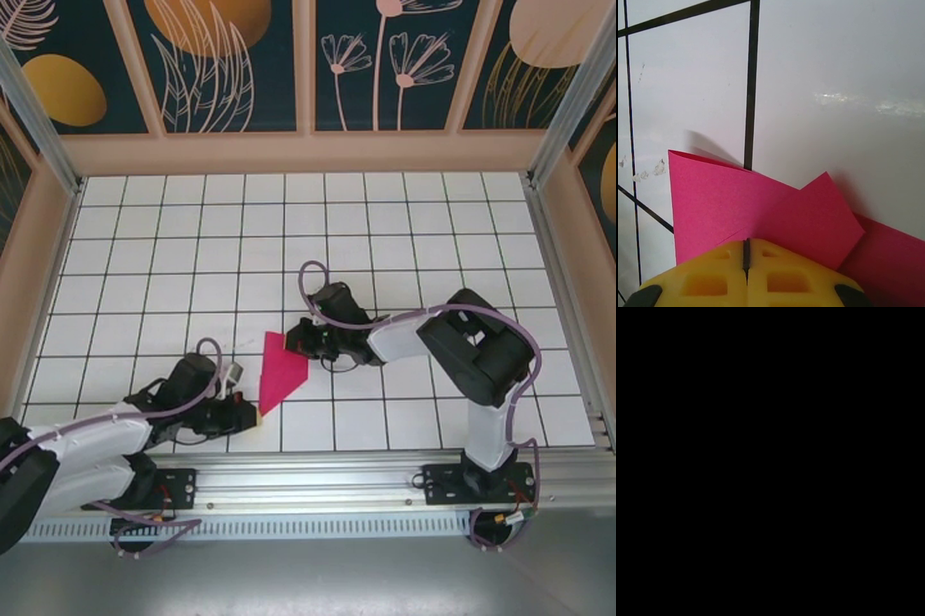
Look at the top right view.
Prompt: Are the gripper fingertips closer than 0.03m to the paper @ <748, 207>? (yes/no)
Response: yes

